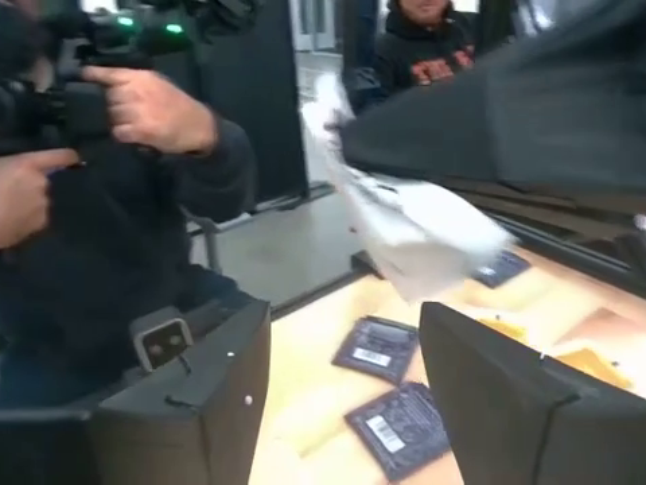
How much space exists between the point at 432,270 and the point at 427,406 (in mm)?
277

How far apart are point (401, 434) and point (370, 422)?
0.082 feet

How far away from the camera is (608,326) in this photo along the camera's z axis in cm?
42.2

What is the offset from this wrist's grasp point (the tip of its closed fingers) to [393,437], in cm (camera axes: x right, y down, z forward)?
(4.6, 12.6, 21.7)

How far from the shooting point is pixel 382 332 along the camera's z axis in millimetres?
428

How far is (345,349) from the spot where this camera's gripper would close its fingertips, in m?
0.31

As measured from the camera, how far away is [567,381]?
67mm

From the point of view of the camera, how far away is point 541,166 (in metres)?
0.09

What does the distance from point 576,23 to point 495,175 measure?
0.04 m

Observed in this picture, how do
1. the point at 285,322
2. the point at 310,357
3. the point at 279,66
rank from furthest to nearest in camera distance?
the point at 279,66
the point at 285,322
the point at 310,357

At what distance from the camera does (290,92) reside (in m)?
2.33

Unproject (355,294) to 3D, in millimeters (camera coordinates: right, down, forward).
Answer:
(36, 58, 489)

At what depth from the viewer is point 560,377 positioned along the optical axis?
6.8 cm

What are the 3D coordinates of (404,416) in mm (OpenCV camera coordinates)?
(63, 136, 341)

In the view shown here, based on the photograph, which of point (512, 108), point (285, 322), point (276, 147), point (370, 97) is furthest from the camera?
point (276, 147)

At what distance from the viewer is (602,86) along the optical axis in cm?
9.5

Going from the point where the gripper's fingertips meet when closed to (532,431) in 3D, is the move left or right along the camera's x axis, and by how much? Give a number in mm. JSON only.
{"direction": "right", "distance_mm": 25}

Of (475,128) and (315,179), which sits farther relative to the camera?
(315,179)

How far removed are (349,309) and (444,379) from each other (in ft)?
1.23

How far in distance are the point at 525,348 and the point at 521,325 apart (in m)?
0.39

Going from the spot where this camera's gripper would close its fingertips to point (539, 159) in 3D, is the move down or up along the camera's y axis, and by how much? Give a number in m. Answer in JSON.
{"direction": "up", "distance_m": 0.037}

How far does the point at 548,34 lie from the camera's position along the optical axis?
0.311 ft

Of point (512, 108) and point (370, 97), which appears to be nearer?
point (512, 108)

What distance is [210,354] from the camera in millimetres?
73

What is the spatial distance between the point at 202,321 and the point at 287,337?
0.08 meters

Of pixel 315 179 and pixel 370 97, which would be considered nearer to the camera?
pixel 370 97

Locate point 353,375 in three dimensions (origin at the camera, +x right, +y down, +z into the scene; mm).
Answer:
(26, 118, 387)
